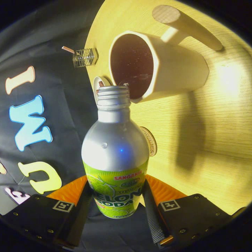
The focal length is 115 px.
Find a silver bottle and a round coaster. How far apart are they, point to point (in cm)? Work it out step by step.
Silver bottle: at (114, 139), depth ≈ 8.6 cm
Round coaster: at (150, 140), depth ≈ 32.1 cm
Difference in the image plane ≈ 10.2 cm
Depth difference = 32.1 - 8.6 = 23.5 cm
Distance = √(difference in the image plane² + depth difference²) = √(10.2² + 23.5²) = 25.6 cm
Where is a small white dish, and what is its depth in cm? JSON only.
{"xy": [99, 84], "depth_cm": 44.6}
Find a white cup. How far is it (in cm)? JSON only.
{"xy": [173, 70], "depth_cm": 8.8}
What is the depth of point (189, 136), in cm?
19.9
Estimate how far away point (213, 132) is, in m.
0.147
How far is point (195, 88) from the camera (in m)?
0.138
